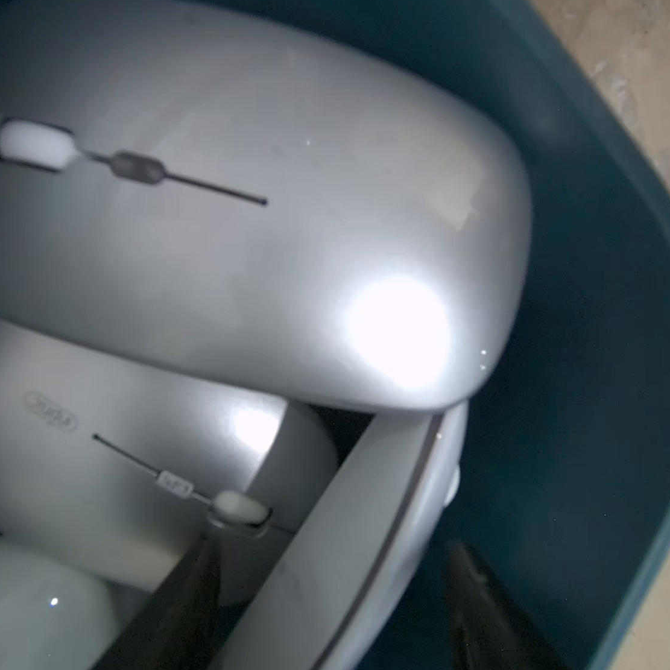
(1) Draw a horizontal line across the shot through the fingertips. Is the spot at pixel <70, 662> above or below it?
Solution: Below
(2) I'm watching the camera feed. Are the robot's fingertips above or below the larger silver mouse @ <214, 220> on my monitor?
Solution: Below
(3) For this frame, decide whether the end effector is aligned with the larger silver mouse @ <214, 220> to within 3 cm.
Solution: No
